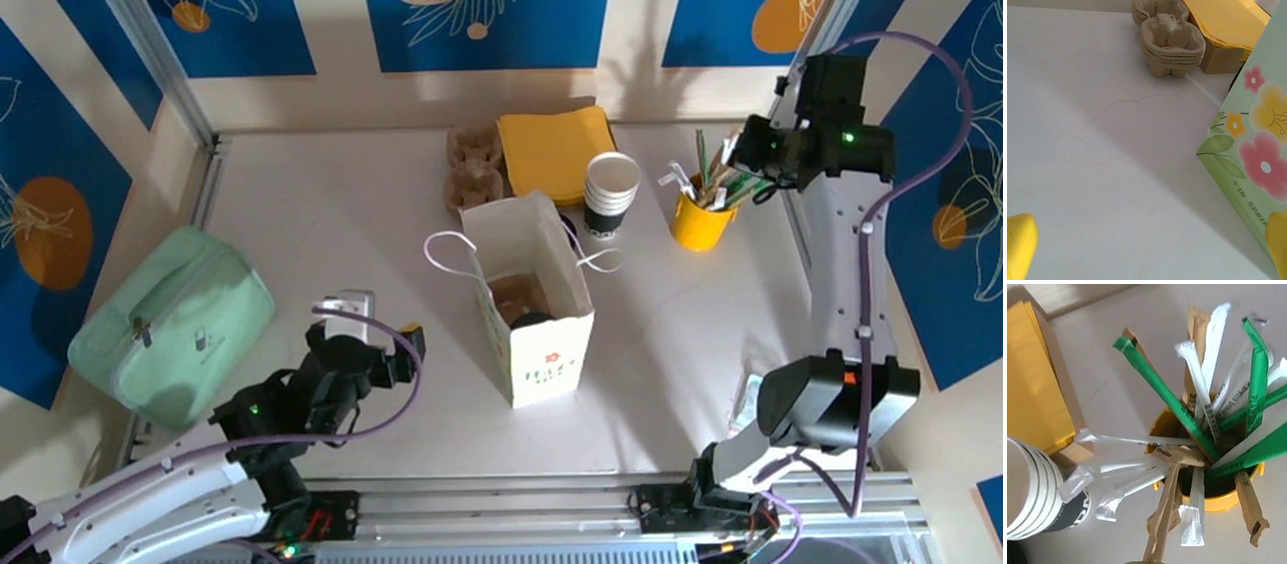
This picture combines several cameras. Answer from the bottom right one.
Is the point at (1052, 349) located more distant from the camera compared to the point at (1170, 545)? Yes
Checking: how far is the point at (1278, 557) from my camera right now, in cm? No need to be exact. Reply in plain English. The camera depth at the point at (1278, 557) is 35cm.
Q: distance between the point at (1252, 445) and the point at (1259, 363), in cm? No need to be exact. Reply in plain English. The point at (1259, 363) lies at a distance from the point at (1252, 445) of about 8cm.
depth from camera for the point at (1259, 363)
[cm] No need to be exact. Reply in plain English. The depth of the point at (1259, 363) is 22cm.
